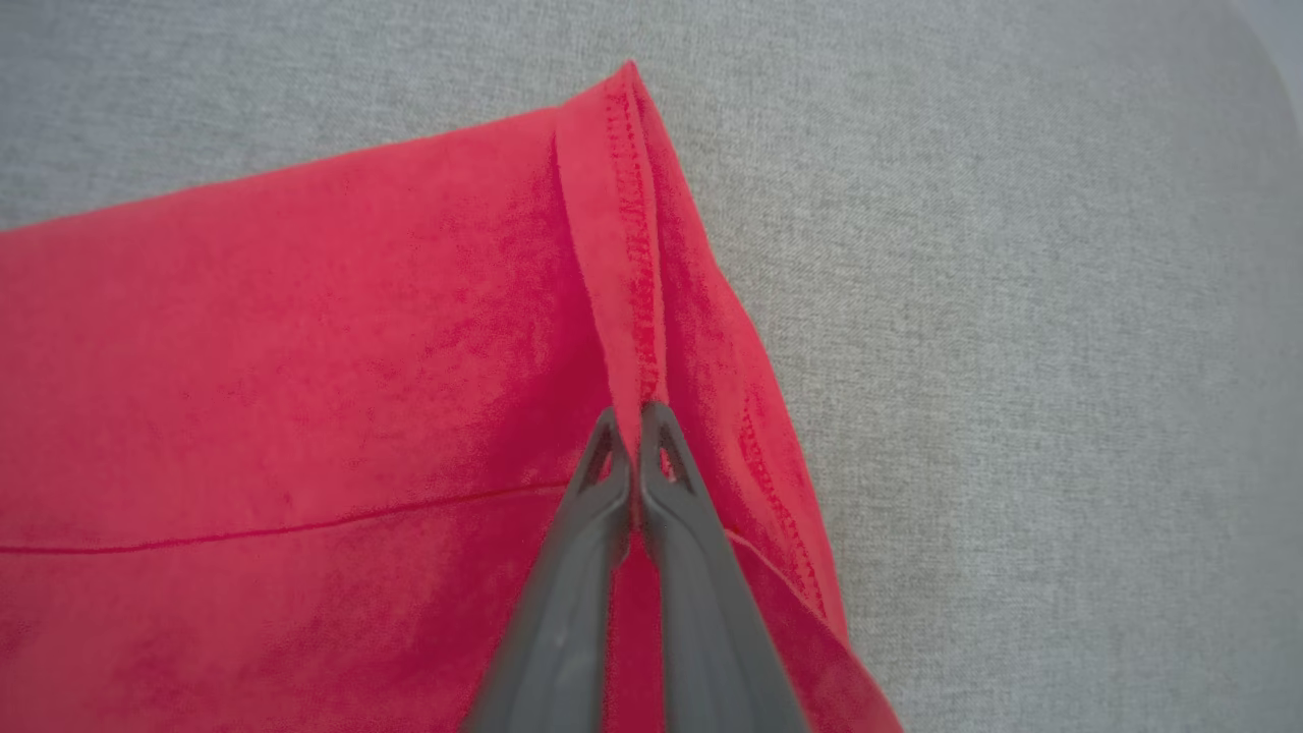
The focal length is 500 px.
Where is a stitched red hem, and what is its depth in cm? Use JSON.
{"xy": [631, 234], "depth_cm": 11.4}
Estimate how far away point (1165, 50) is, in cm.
19.2
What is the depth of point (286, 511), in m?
0.105
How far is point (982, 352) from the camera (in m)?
0.144
